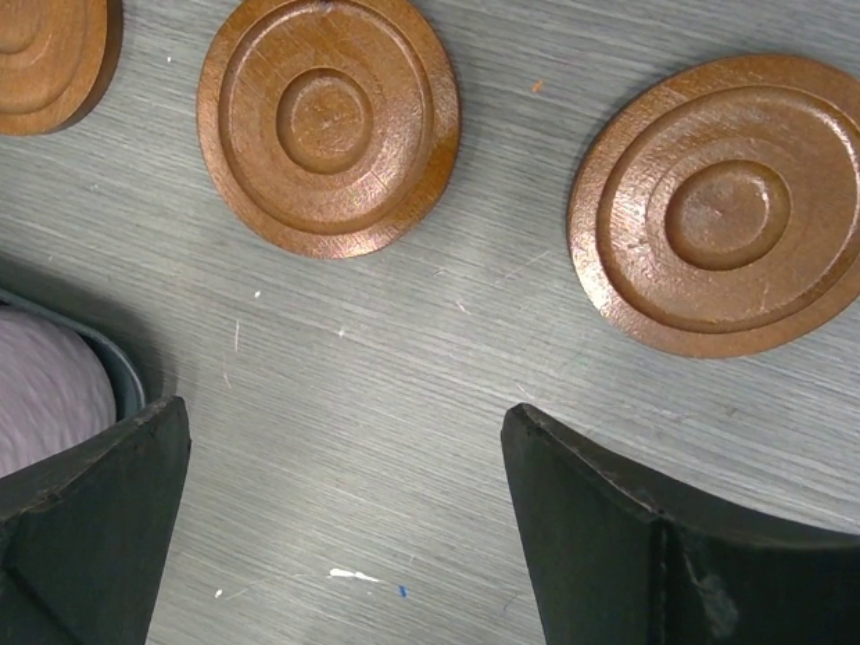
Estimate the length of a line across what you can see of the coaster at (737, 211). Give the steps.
Physical span ≈ 10.7 cm
Opposite edges: (686, 71), (793, 337)
Span in the image = √((793 − 686)² + (337 − 71)²) = 287 px
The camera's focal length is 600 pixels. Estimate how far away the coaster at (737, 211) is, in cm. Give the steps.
Distance from the camera = focal length × physical span ÷ span in the image = 600 × 10.7 ÷ 287 = 22.4 cm
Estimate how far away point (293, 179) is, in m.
0.252
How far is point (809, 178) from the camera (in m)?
0.207
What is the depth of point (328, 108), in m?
0.241
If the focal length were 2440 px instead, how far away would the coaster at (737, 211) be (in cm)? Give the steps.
Distance from the camera = focal length × physical span ÷ span in the image = 2440 × 10.7 ÷ 287 = 91.0 cm
